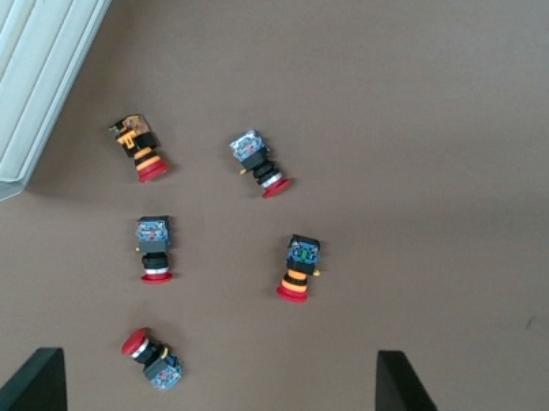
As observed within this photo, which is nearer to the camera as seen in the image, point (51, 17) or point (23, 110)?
point (51, 17)

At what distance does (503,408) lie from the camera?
0.707m

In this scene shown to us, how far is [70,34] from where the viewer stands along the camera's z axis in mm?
551

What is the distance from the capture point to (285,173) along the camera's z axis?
635 millimetres

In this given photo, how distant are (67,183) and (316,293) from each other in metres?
0.336

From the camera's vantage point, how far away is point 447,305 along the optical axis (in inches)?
26.57

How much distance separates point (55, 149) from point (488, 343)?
59.2cm

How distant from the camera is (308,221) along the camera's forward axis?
25.50 inches

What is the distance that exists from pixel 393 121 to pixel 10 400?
0.561 metres

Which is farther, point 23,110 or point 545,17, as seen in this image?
point 545,17

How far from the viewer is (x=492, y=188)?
0.644 m

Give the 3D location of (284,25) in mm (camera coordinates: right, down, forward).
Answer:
(11, -208, 598)

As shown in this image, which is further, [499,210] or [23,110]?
[499,210]

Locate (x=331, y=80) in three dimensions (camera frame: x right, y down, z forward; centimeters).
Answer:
(6.6, -14.6, 61.3)

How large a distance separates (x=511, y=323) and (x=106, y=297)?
20.14 inches

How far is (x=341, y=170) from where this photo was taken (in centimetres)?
63.6

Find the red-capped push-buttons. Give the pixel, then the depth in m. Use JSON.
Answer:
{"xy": [151, 359], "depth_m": 0.664}

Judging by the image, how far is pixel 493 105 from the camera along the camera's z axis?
623mm
